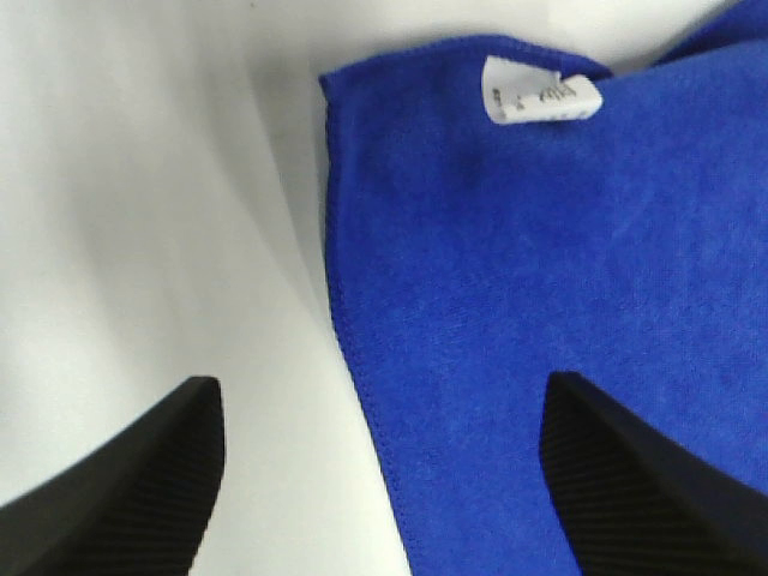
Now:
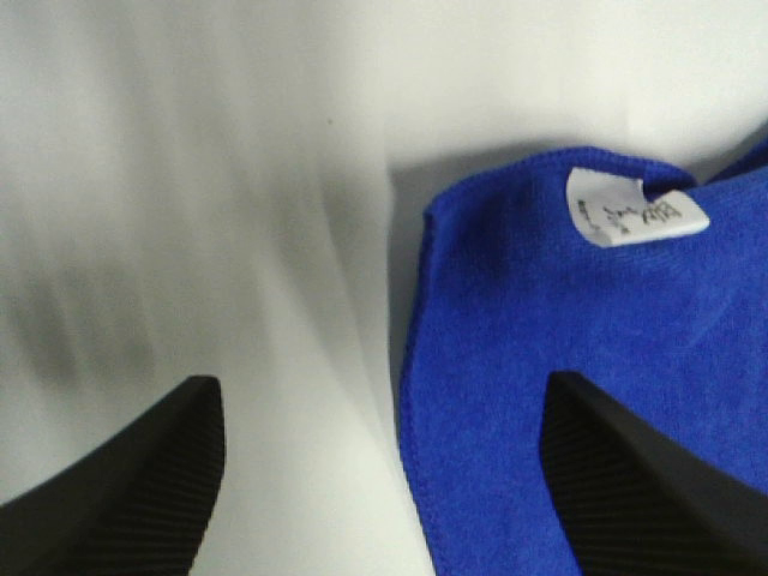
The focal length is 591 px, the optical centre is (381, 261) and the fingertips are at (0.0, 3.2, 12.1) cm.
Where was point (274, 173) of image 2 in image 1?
[200, 54]
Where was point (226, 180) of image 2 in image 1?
[156, 65]
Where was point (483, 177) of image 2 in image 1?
[391, 56]
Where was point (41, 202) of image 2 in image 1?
out of view
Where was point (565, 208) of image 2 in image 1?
[479, 95]
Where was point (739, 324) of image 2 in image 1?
[664, 220]
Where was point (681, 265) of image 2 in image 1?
[588, 150]
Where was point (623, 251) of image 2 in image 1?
[529, 134]
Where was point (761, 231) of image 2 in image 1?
[671, 120]
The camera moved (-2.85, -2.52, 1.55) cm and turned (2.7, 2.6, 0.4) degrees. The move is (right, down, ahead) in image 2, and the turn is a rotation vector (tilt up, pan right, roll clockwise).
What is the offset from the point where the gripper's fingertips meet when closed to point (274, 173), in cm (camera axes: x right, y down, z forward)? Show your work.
In image 1: (200, 54)
Lens distortion: small
Without the rotation = (200, 54) rotated by (-2.7, -2.6, -0.4) degrees = (172, 83)
Disparity in x = 172 − 274 = -102 px
Pixels from centre = 172 − 381 = -209 px
Depth = (focal length × move right − pixels from centre × move ahead) / disparity = (591 × (-2.85) − (-209) × 1.55) / (-102) = (-1684.35 − (-323.95)) / (-102) = -1360.4 / (-102) = 13.3 cm
Right of the camera = (x − centre x) × depth / focal length = (274 − 381) × 13.3 / 591 = -2.4 cm
Down from the camera = (y − centre y) × depth / focal length = (173 − 261) × 13.3 / 591 = -2.0 cm
From the fingertips = (right, down, depth) − fingertips = (-2.4, -2.0, 13.3) − (0.0, 3.2, 12.1) = (-2.4, -5.2, 1.2) cm
Between the fingers? no
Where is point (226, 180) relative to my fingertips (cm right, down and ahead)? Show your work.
In image 1: (156, 65)
Lens distortion: small
Without the rotation = (156, 65) rotated by (-2.7, -2.6, -0.4) degrees = (127, 94)
Disparity in x = 127 − 226 = -99 px
Pixels from centre = 127 − 381 = -254 px
Depth = (focal length × move right − pixels from centre × move ahead) / disparity = (591 × (-2.85) − (-254) × 1.55) / (-99) = (-1684.35 − (-393.7)) / (-99) = -1290.65 / (-99) = 13.0 cm
Right of the camera = (x − centre x) × depth / focal length = (226 − 381) × 13.0 / 591 = -3.4 cm
Down from the camera = (y − centre y) × depth / focal length = (180 − 261) × 13.0 / 591 = -1.8 cm
From the fingertips = (right, down, depth) − fingertips = (-3.4, -1.8, 13.0) − (0.0, 3.2, 12.1) = (-3.4, -5.0, 0.9) cm
Between the fingers? no
